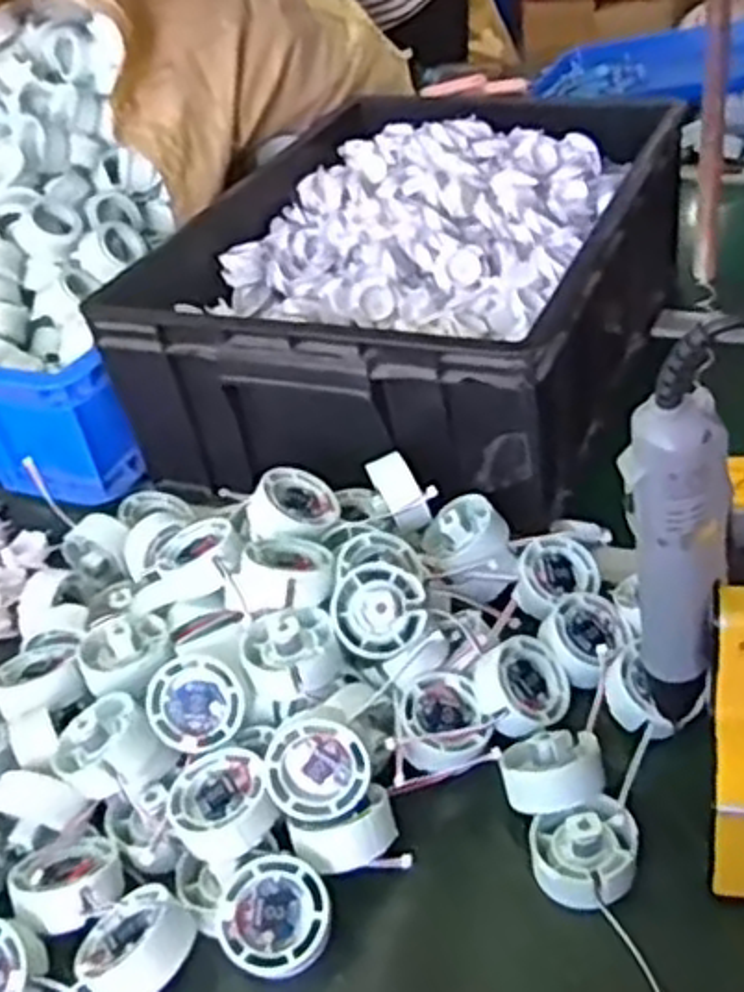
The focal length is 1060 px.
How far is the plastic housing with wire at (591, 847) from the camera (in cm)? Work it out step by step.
Opposite edges: (599, 796), (598, 909)
Physical span ≈ 5.8 cm
Span in the image = √((599 − 598)² + (909 − 796)²) = 113 px
Depth = focal length × physical span ÷ span in the image = 1060 × 5.8 ÷ 113 = 54.4 cm
